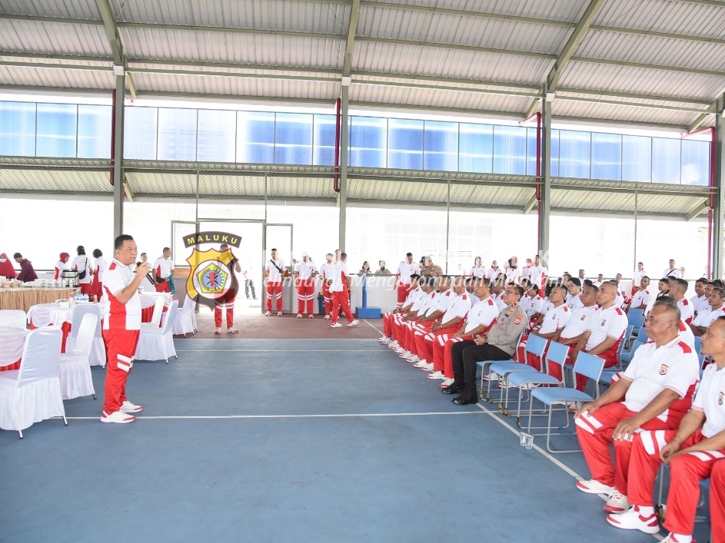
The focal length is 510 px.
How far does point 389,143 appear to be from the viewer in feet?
48.0

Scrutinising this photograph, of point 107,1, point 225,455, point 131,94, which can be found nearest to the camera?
point 225,455

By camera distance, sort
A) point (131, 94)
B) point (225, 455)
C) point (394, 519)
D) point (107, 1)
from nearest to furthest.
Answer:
1. point (394, 519)
2. point (225, 455)
3. point (107, 1)
4. point (131, 94)

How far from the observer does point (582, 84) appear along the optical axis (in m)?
14.5

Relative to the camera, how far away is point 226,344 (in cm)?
896

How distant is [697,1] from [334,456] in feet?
46.1

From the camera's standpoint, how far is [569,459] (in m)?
3.87

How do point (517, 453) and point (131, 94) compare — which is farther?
point (131, 94)

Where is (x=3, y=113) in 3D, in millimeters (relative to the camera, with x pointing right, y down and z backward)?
(-9430, -4161, -13565)

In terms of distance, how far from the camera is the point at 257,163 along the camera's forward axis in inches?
538

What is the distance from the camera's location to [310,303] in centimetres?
1398

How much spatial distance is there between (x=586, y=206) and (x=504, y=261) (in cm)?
356

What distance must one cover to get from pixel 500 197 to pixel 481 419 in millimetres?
11572

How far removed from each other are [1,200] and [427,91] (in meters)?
11.5

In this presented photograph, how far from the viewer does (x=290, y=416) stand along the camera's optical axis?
488 centimetres

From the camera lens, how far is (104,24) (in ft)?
40.3

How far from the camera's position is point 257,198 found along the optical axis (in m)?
14.4

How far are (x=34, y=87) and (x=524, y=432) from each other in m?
15.3

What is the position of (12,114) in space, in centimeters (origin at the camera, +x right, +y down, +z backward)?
(-920, -413, -1358)

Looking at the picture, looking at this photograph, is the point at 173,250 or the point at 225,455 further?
the point at 173,250

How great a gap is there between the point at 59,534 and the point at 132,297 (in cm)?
232

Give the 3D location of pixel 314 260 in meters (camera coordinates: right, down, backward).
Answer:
(-1.32, -0.29, -13.87)

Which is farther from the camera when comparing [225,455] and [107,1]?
[107,1]
